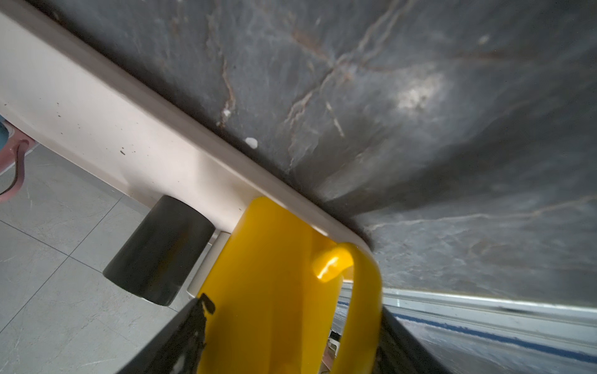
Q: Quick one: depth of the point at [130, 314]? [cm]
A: about 57.8 cm
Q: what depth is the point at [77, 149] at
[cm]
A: about 25.5 cm
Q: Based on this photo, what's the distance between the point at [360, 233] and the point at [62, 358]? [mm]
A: about 826 mm
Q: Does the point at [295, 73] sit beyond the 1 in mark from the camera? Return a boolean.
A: true
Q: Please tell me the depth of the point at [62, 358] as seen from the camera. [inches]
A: about 19.4 in
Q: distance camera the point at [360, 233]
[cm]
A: about 12.9 cm
